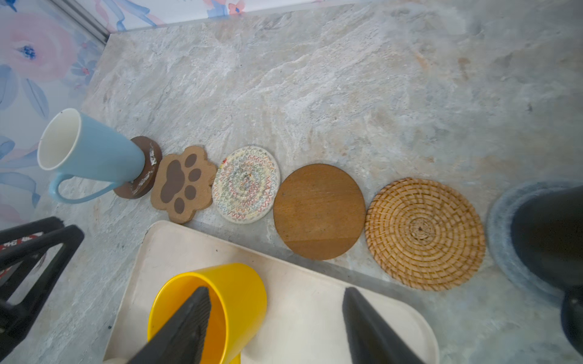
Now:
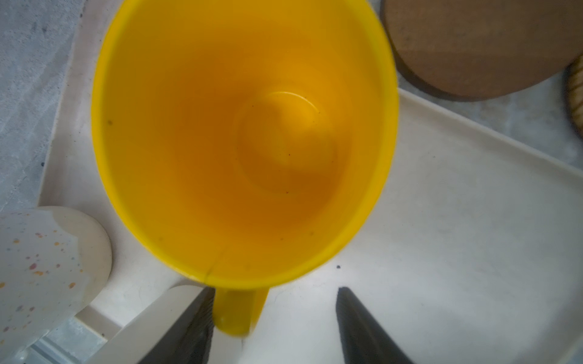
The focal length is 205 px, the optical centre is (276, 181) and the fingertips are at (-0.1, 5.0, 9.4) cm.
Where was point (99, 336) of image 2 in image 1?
out of view
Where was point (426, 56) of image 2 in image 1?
[296, 243]
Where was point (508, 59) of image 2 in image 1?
[332, 240]
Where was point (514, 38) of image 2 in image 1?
[331, 230]
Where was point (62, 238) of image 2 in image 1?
out of view
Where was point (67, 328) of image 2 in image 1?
out of view
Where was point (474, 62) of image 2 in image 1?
[318, 243]
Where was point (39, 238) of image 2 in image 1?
out of view
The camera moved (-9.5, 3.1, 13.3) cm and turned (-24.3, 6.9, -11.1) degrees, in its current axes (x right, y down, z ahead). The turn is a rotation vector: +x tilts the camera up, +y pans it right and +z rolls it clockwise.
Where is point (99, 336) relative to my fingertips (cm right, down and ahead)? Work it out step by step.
Same point in image 1: out of view, so can't triangulate
Depth ≈ 18.5 cm
Right of the camera ≈ -16.0 cm
Down from the camera ≈ 13.2 cm
Offset = (right, down, depth) - fingertips = (-16.0, 13.2, 18.5) - (-0.1, 5.0, 9.4) = (-15.9, 8.2, 9.1) cm
Between the fingers? no
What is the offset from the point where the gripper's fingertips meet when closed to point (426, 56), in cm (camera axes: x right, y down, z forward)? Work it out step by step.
Same point in image 1: (296, 243)
Lens distortion: small
Without the rotation = (296, 243) rotated by (24.3, -6.9, 11.1) degrees = (267, 155)
Disparity in x = 267 - 426 = -159 px
Pixels from centre = 267 - 276 = -9 px
Depth = (focal length * move right - pixels from centre * move ahead) / disparity = (205 * (-9.5) - (-9) * 13.3) / (-159) = (-1947.5 - (-119.7)) / (-159) = -1827.8 / (-159) = 11.5 cm
Right of the camera ≈ 8.5 cm
Down from the camera ≈ -6.6 cm
Offset = (right, down, depth) - fingertips = (8.5, -6.6, 11.5) - (-0.1, 5.0, 9.4) = (8.6, -11.6, 2.1) cm
Between the fingers? no
